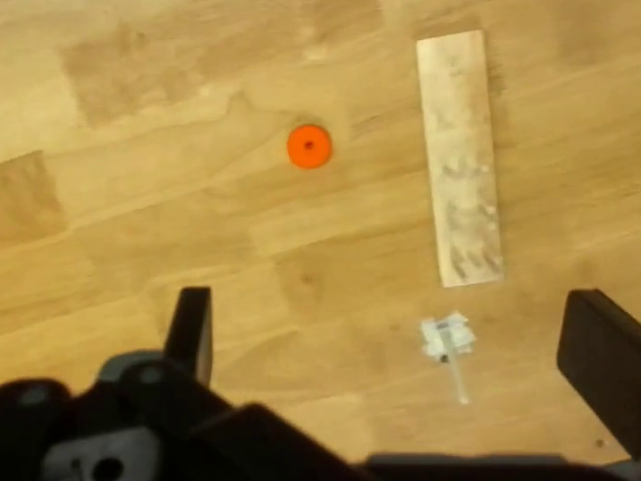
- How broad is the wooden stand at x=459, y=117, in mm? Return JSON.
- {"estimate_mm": 56}
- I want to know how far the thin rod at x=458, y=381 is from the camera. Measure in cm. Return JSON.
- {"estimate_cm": 62.2}
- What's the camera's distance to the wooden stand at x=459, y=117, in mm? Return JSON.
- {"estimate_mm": 547}
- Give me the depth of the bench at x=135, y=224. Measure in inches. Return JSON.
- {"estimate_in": 23.6}
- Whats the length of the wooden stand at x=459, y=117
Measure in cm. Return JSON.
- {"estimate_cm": 21.8}
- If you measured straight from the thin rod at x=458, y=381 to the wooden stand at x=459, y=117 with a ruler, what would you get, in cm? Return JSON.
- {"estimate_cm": 24.9}
